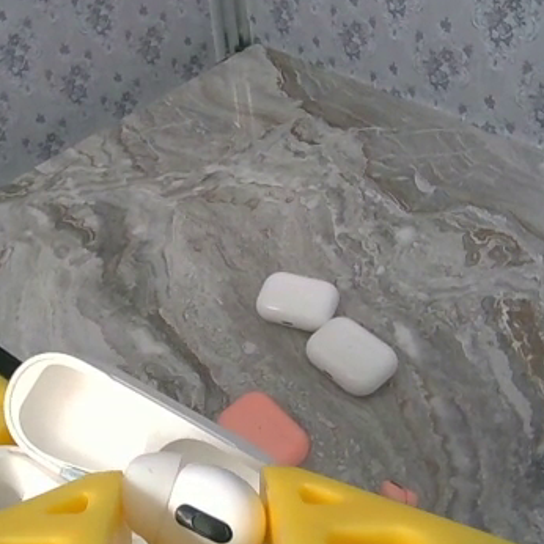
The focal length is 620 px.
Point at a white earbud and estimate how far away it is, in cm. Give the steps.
Location: (197, 513)
Edge pixels: (148, 543), (265, 518)
Size in pixels = √((265 - 148)² + (543 - 518)²) = 120 px
True size ≈ 1.7 cm
Depth = focal length × true size / size in pixels = 620 × 1.7 / 120 = 8.8 cm
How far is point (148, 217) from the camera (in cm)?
59.5
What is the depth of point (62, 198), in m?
0.642
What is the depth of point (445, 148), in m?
0.590
